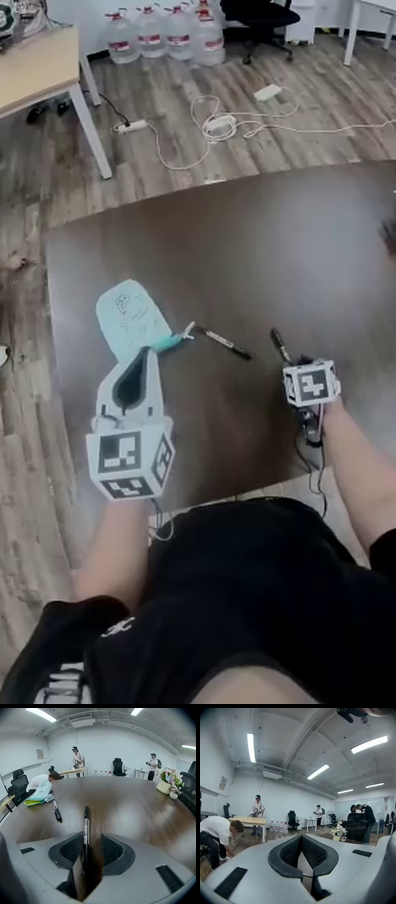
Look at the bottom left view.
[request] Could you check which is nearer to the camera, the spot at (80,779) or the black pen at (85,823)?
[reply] the black pen at (85,823)
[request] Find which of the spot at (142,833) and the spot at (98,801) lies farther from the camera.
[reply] the spot at (98,801)
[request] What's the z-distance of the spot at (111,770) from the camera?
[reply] 2.56m
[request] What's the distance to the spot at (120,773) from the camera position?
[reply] 2.67m
